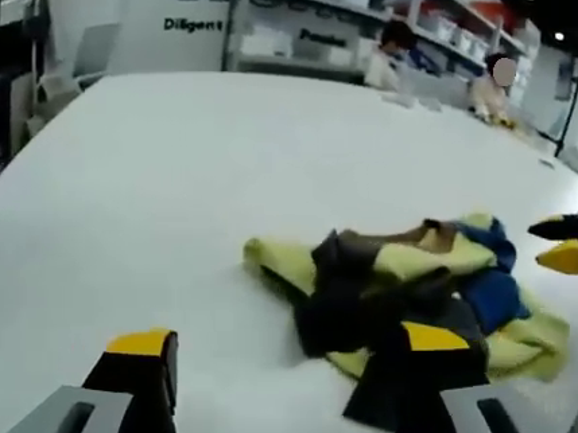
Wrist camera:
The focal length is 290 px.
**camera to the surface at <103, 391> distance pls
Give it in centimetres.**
about 5.5 cm

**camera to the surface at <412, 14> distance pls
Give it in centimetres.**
about 190.8 cm

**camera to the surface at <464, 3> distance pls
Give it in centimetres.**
about 196.5 cm

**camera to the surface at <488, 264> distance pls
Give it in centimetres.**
about 23.7 cm

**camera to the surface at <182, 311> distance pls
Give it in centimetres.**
about 18.4 cm

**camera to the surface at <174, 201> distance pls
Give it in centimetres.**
about 28.1 cm

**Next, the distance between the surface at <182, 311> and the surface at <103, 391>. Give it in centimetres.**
about 13.3 cm

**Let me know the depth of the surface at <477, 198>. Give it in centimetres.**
about 41.9 cm

